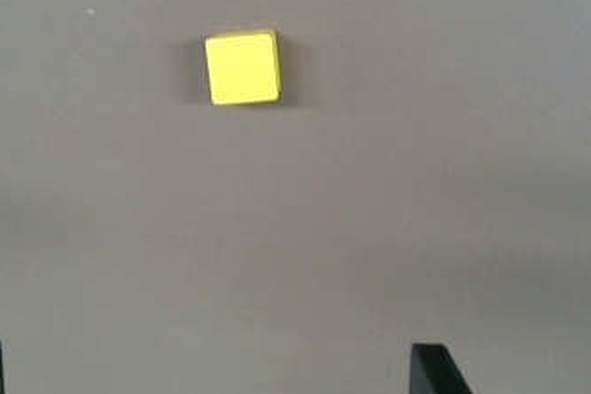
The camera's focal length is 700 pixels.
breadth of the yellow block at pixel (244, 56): 53 mm
